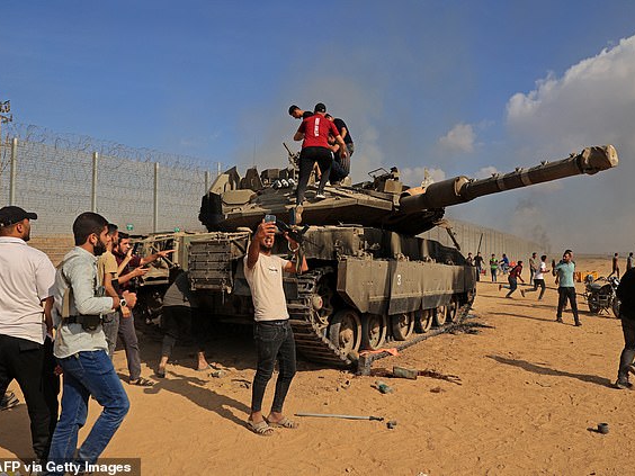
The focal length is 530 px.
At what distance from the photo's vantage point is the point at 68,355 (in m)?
3.42

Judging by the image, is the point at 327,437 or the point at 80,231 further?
the point at 327,437

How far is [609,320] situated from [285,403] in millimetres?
10593

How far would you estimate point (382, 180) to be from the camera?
992 centimetres

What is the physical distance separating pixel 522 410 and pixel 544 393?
85 cm

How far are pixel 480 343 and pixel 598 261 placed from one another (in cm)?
4665

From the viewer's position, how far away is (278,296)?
15.9 feet

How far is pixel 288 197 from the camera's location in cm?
919

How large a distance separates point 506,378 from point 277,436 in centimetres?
354

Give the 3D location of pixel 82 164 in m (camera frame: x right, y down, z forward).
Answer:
(-5.85, -1.83, 13.48)

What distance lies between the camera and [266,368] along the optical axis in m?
4.77

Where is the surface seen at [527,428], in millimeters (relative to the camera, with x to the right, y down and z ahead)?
(1993, 1806, 5021)

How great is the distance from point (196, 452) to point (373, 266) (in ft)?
12.6

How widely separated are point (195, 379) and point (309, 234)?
2389mm

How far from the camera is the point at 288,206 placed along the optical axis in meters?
8.73

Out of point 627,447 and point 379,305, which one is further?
point 379,305

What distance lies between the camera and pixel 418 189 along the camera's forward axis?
9.32 m

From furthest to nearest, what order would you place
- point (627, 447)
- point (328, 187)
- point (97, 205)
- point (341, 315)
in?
point (97, 205)
point (328, 187)
point (341, 315)
point (627, 447)

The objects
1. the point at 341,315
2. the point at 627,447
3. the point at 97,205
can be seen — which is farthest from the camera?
the point at 97,205

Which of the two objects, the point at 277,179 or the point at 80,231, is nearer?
the point at 80,231

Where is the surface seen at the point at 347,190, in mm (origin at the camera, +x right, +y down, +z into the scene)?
(508, -803, 9060)

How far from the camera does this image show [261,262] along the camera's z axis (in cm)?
482

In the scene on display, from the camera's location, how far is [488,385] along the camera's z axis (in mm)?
6581
